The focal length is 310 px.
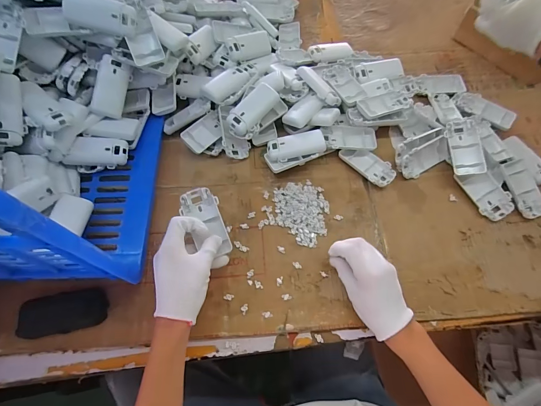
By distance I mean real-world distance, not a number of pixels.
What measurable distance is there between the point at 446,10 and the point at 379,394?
2.635 ft

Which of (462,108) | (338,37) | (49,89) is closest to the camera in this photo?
(49,89)

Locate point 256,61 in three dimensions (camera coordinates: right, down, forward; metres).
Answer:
(-0.026, -0.266, 0.586)

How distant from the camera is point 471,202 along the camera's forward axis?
19.60 inches

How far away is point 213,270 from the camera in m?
0.463

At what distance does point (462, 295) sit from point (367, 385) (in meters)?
0.219

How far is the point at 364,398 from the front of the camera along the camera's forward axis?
1.666 feet

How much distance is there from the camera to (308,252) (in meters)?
0.474

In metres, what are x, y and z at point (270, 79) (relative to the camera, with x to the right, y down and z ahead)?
(0.000, -0.215, 0.541)

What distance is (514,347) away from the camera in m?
0.691

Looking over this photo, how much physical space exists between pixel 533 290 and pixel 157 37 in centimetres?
66.1

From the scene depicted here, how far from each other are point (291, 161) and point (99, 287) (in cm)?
34.3

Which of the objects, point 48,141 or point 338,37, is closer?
point 48,141

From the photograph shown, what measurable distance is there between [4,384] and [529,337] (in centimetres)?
98.0

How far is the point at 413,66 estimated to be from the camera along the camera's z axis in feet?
2.065

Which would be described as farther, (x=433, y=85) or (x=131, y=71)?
(x=433, y=85)

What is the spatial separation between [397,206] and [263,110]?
26.9 centimetres

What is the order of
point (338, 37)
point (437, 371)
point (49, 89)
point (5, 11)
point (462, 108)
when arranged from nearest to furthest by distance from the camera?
1. point (437, 371)
2. point (5, 11)
3. point (49, 89)
4. point (462, 108)
5. point (338, 37)

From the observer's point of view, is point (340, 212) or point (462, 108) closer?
point (340, 212)

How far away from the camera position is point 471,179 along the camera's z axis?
1.633ft

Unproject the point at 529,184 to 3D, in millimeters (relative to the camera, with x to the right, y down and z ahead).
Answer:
(414, -30, 498)

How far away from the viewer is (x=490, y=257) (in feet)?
1.531

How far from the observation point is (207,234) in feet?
1.362
